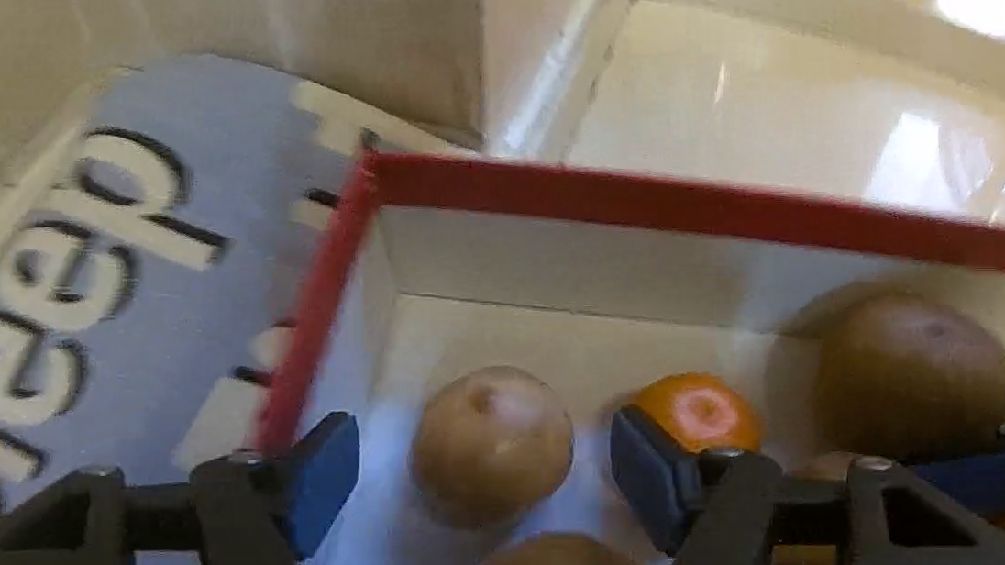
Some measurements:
The physical width of the round brown fruit at x=493, y=439 comes out to 4.3 centimetres.
